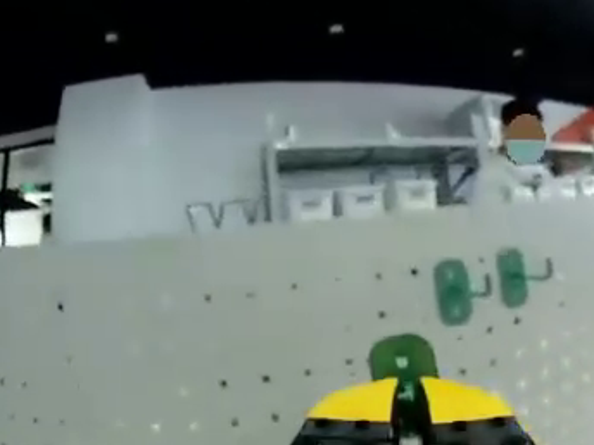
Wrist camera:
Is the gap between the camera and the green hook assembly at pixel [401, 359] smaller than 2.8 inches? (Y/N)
N
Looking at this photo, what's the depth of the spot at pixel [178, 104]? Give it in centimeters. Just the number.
268.1
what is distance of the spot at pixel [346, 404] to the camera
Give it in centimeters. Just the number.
8.9
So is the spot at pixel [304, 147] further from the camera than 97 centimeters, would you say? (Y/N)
Y
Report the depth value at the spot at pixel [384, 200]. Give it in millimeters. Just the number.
2207
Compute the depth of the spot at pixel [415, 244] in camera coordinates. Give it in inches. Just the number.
8.9
